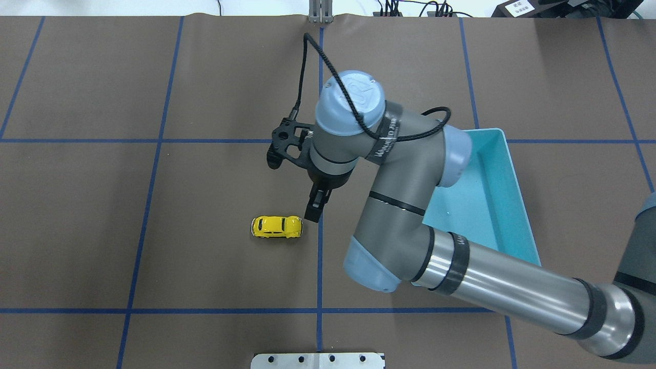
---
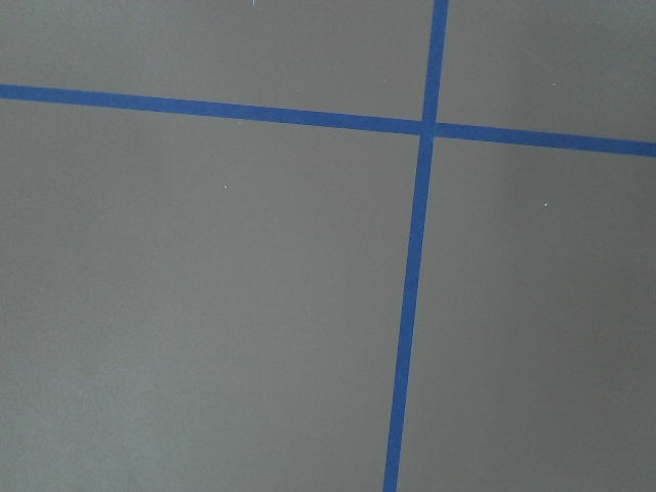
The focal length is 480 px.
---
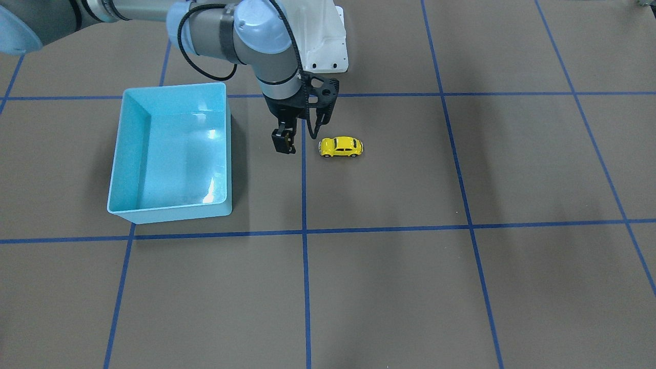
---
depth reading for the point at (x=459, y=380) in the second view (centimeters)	34.7
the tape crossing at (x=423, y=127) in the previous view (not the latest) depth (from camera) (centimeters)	33.1
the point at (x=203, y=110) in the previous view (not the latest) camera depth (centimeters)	33.1
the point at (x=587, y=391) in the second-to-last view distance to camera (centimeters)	34.7
